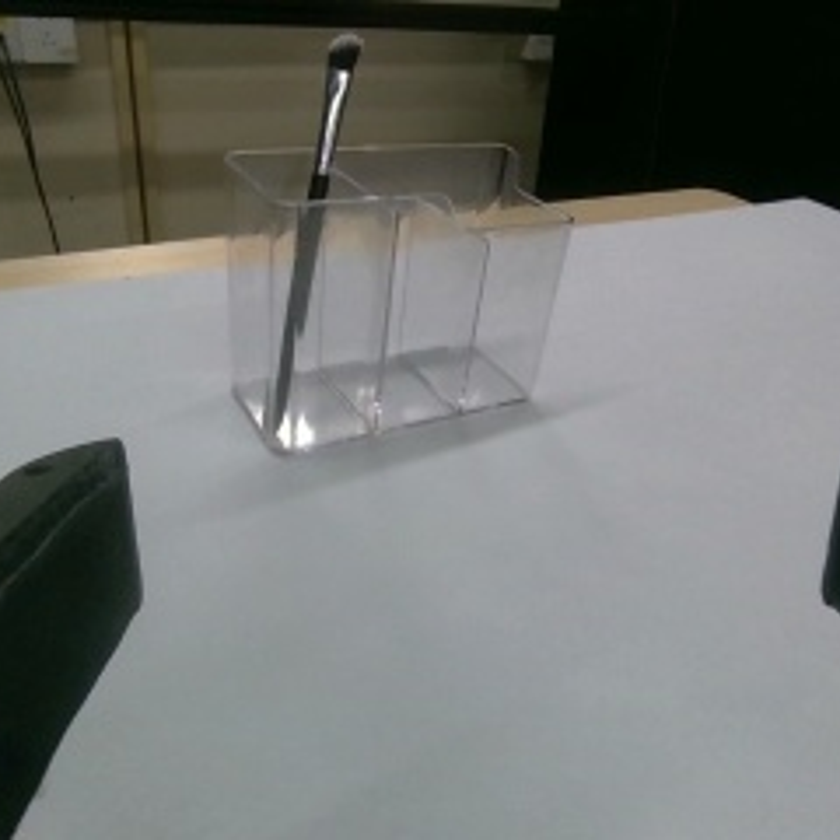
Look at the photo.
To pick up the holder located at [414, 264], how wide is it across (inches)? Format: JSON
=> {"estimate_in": 5.2}
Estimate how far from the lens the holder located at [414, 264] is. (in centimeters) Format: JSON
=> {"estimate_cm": 27.3}
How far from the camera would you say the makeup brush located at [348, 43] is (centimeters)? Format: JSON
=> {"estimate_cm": 28.7}
